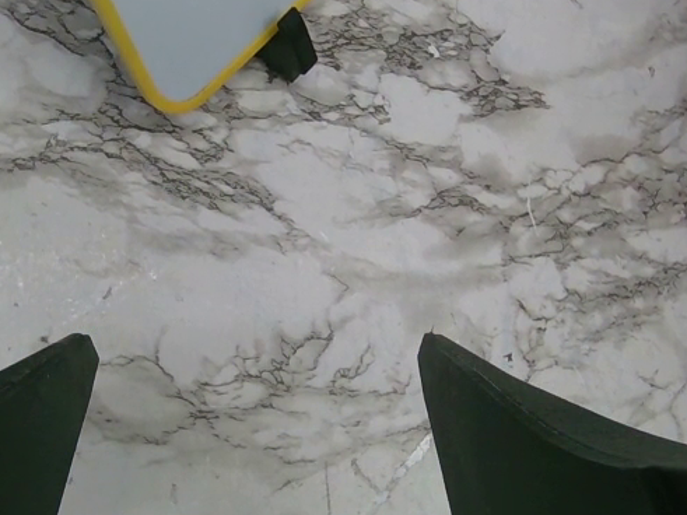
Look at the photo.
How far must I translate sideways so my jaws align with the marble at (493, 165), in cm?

14.1 centimeters right

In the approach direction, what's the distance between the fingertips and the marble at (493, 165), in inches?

~7.7 inches

